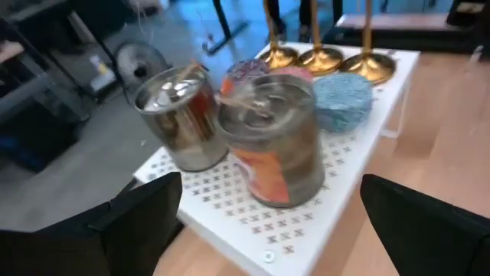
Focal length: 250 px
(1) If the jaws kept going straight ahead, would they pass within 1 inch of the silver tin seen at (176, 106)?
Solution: No
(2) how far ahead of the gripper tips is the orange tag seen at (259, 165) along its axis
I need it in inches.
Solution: 2.6
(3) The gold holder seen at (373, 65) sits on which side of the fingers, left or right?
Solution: right
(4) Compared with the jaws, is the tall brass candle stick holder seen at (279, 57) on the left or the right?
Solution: right
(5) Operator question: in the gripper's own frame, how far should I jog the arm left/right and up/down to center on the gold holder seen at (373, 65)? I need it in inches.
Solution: right by 5.6, up by 1.5
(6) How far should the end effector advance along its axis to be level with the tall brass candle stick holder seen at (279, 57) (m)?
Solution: 0.298
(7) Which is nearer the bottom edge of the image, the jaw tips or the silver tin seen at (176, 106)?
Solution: The jaw tips
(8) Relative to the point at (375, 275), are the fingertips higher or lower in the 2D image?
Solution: Higher
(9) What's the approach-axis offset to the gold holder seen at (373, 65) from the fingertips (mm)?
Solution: 216
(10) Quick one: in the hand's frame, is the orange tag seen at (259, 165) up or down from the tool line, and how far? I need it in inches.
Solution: down by 0.9
